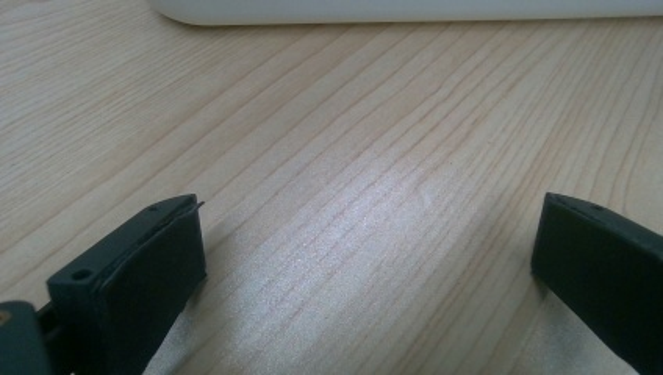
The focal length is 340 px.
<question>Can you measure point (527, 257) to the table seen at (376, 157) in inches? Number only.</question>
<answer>2.2</answer>
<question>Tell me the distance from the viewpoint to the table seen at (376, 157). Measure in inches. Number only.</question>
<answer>4.5</answer>
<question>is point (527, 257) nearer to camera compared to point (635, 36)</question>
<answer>yep</answer>
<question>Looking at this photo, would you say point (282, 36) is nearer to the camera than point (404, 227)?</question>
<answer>nope</answer>
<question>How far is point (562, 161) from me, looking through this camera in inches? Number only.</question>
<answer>4.5</answer>
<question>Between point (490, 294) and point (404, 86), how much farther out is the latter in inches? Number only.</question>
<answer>1.3</answer>
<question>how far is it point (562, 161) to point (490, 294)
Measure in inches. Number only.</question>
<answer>2.1</answer>
